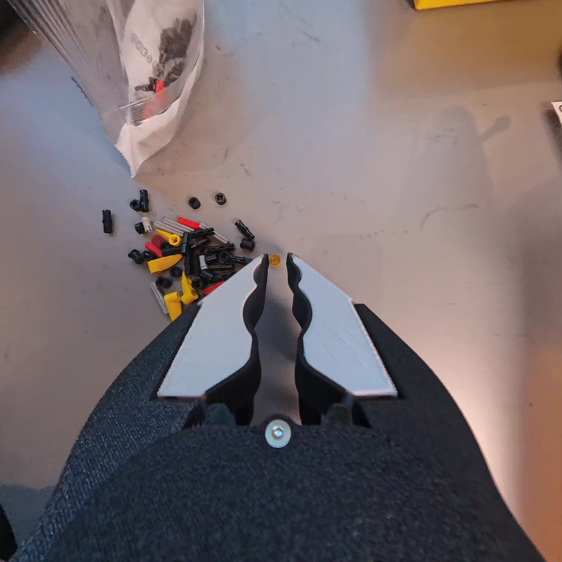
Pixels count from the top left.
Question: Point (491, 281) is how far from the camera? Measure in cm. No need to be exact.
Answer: 16cm

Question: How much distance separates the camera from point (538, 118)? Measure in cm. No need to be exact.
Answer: 17cm

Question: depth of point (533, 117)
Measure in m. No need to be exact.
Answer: 0.17m

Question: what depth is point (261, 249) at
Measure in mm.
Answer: 164mm

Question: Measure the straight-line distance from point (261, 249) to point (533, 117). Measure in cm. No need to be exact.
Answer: 22cm

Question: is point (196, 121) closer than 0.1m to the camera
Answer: No

